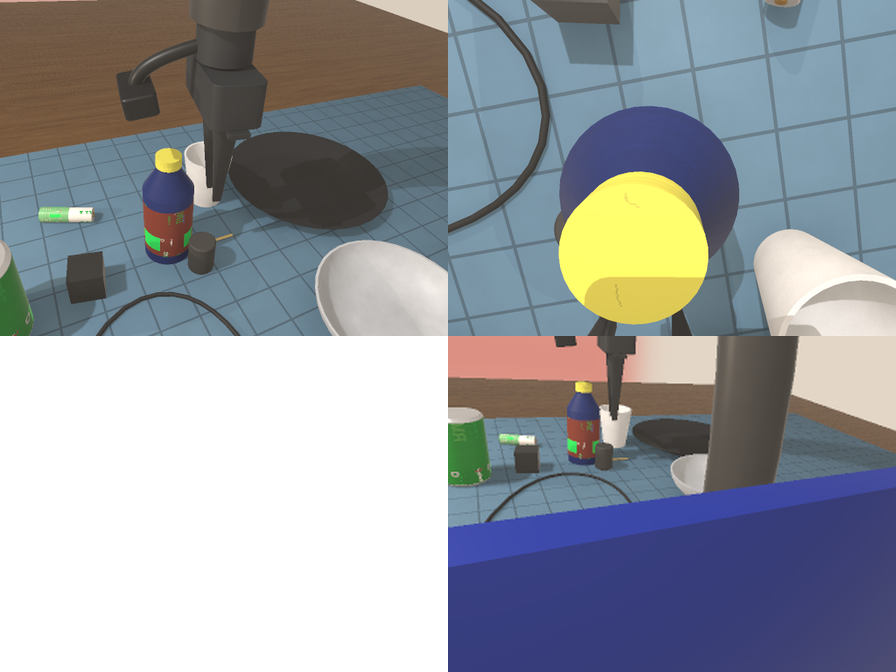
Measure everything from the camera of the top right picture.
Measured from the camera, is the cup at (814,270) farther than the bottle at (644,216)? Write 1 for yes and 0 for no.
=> 1
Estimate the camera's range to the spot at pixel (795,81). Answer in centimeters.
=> 20.3 centimeters.
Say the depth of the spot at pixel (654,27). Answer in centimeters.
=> 19.7 centimeters.
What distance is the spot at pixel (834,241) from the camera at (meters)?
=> 0.221 meters.
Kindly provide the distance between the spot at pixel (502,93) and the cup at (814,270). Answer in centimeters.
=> 20.9 centimeters.
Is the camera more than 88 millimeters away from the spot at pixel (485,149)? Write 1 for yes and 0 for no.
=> 1
